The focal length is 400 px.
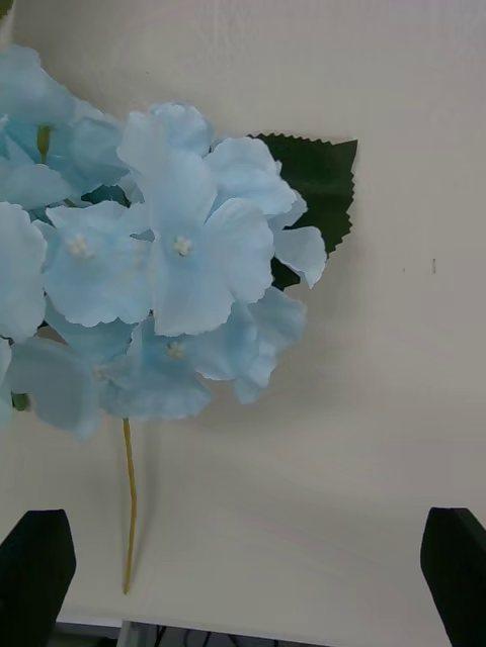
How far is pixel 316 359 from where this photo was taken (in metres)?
0.20

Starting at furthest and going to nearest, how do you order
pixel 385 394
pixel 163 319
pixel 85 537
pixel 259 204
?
pixel 85 537, pixel 385 394, pixel 259 204, pixel 163 319

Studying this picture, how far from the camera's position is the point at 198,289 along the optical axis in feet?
0.36

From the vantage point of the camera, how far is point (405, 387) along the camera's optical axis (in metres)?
0.20

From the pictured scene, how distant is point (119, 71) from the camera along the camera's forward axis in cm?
17.7

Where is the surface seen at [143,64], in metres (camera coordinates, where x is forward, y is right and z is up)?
(0.175, -0.042, 0.116)

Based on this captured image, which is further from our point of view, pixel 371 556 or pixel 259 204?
pixel 371 556

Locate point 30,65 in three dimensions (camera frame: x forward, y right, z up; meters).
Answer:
(0.113, -0.060, 0.075)

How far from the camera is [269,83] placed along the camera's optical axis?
17.2 centimetres

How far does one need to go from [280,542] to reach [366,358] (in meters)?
0.12

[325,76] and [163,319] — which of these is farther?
[325,76]

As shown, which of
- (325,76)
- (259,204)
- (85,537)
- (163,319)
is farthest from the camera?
(85,537)

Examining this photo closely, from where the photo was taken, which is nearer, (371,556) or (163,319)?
(163,319)

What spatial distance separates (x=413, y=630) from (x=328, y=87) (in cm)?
30.6

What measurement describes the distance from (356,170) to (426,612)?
25.7 centimetres

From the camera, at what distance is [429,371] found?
198 mm

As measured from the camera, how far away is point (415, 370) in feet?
0.65

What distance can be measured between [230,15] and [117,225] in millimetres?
125

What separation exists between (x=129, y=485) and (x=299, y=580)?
11.8cm

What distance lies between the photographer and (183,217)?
4.40 inches

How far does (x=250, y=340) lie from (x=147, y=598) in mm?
229

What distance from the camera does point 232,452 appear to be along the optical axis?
0.22m

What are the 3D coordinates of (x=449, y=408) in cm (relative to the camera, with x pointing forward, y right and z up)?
(20.3, 10.8, -4.3)
